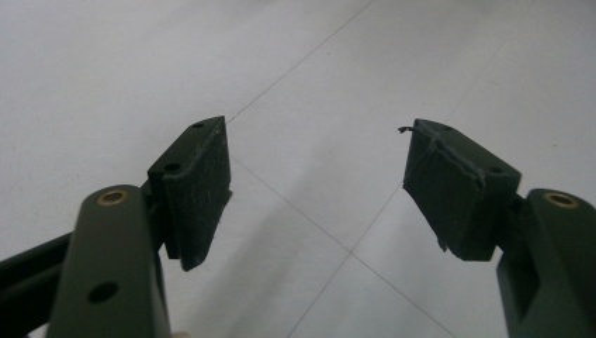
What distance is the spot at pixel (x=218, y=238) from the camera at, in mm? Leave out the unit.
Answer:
138
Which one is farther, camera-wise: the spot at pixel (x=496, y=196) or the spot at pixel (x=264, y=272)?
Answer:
spot at pixel (x=264, y=272)
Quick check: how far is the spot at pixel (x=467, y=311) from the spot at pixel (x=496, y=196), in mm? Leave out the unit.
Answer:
78
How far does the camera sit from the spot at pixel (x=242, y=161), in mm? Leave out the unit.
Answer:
157
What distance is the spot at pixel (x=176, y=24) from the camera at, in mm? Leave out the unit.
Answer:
203
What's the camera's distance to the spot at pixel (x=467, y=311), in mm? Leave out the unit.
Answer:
128
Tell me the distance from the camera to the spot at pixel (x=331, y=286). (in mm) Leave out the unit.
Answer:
131
